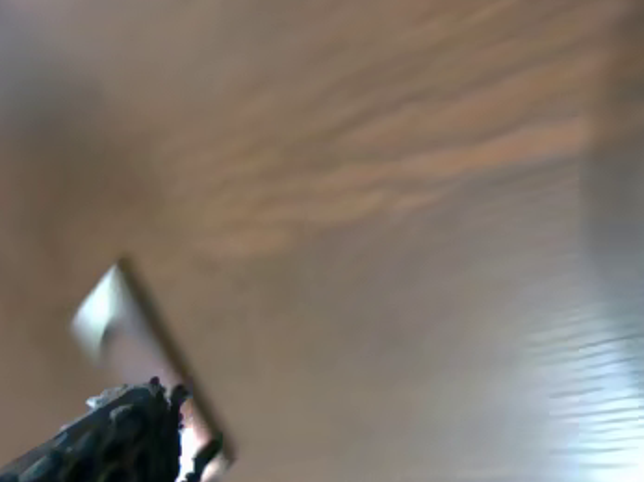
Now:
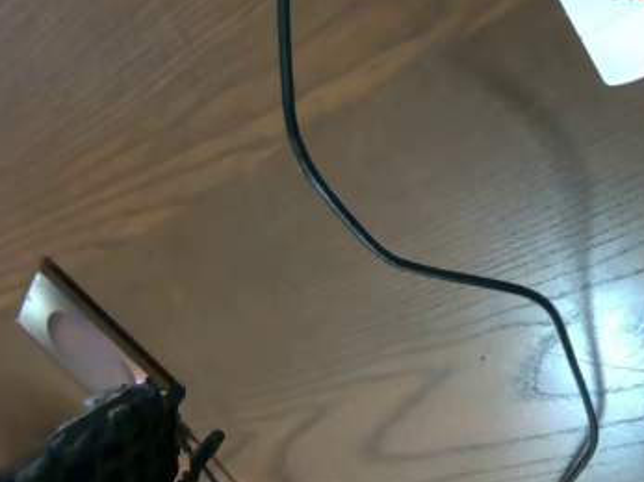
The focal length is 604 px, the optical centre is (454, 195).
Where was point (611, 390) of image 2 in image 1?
out of view
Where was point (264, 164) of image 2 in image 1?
[421, 209]
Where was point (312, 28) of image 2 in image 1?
[536, 55]
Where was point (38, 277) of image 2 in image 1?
[108, 277]
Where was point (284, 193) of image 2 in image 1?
[438, 252]
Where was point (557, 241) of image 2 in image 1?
out of view
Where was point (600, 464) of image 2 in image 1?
out of view
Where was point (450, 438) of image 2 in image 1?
out of view
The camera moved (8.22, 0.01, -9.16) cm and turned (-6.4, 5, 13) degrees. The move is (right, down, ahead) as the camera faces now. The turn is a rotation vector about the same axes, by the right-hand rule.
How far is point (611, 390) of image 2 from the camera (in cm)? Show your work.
In image 1: out of view, so can't triangulate
Depth by eye ≈ 37.2 cm
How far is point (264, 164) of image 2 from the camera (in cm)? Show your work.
In image 1: (421, 209)
Lens distortion: small
Corrected for the turn = (421, 209) rotated by (6.4, -5, -13) degrees = (364, 155)
Shift in x = 364 − 264 = 100 px
Pixels from centre = 364 − 454 = -90 px
Depth = (focal length × move right − pixels from centre × move ahead) / shift = (604 × 8.22 − (-90) × (-9.16)) / 100 = (4964.88 − 824.4) / 100 = 4140.48 / 100 = 41.4 cm
